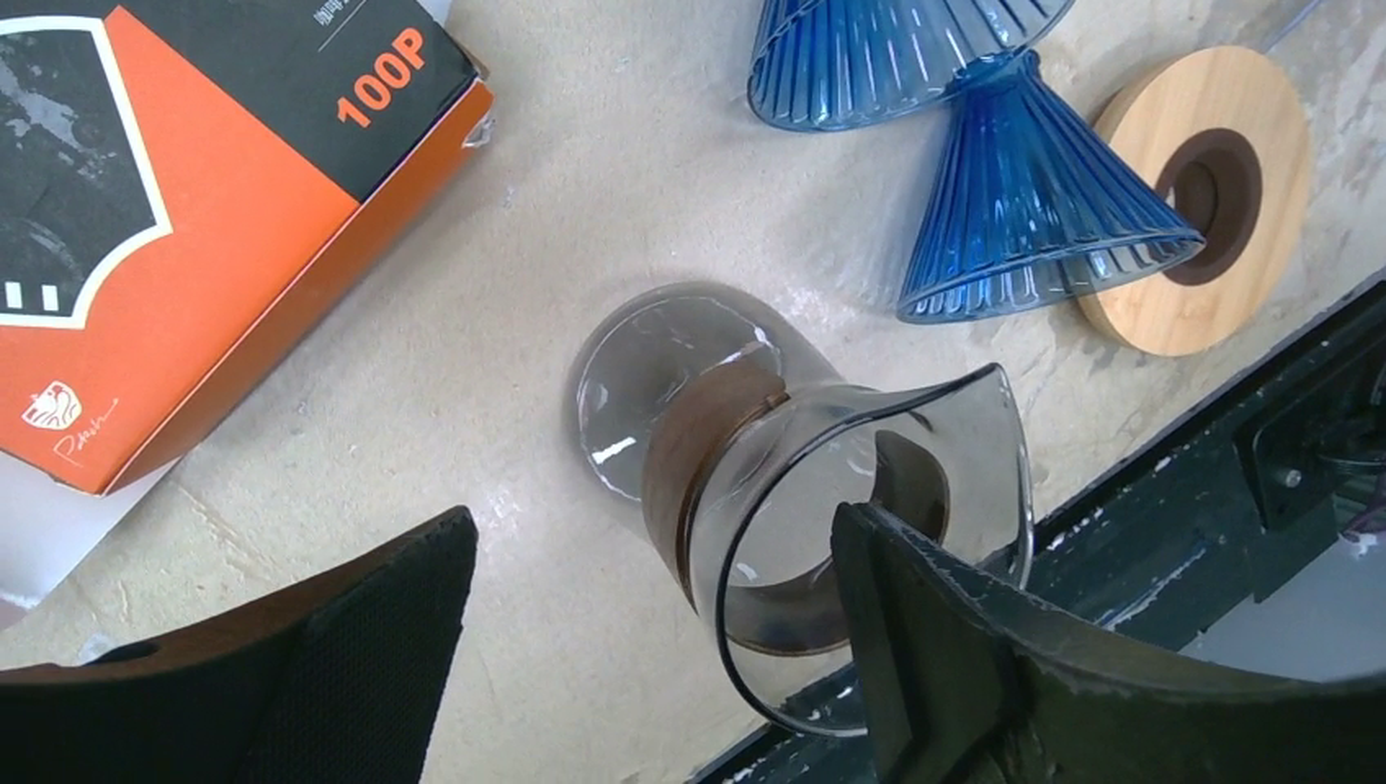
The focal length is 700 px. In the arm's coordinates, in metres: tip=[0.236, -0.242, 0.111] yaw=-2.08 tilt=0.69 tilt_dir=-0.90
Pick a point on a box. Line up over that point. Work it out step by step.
Box: pixel (232, 134)
Where the gripper would land: (652, 494)
Offset right in the picture: about -0.082 m
Offset up in the picture: about 0.078 m
Picture right, in the arm's axes = (cos(yaw), sin(yaw)) = (cos(-2.08), sin(-2.08)) = (-0.487, -0.873)
Picture up, in the arm's axes = (-sin(yaw), cos(yaw)) = (0.873, -0.487)
Move = offset right * picture right + offset up * picture up = -0.082 * (-0.487, -0.873) + 0.078 * (0.873, -0.487) = (0.108, 0.034) m
Target = tip + move = (0.236, -0.242) + (0.108, 0.034) = (0.344, -0.208) m
Length of the move = sqrt(0.108^2 + 0.034^2) = 0.113 m
Lined up already (within 0.02 m)? 0.113 >= 0.02, so no
